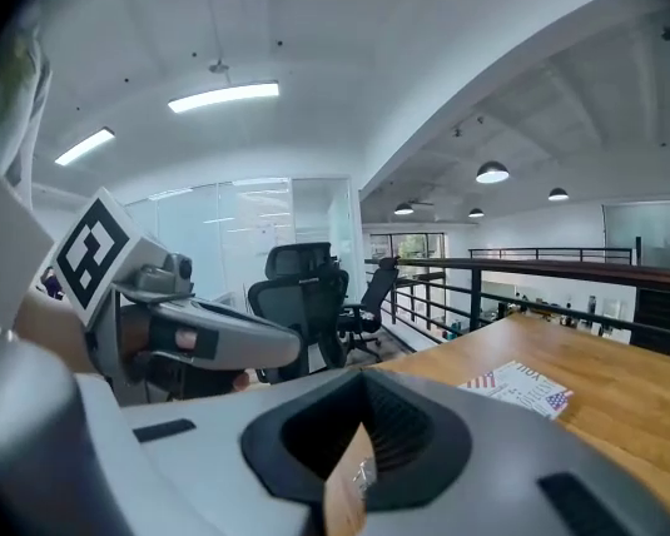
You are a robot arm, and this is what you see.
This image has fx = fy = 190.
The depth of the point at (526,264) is 66 cm.
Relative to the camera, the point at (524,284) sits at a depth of 380 cm.
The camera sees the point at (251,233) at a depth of 273 cm.
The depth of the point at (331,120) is 272 cm.
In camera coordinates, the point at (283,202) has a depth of 279 cm.
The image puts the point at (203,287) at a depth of 262 cm.
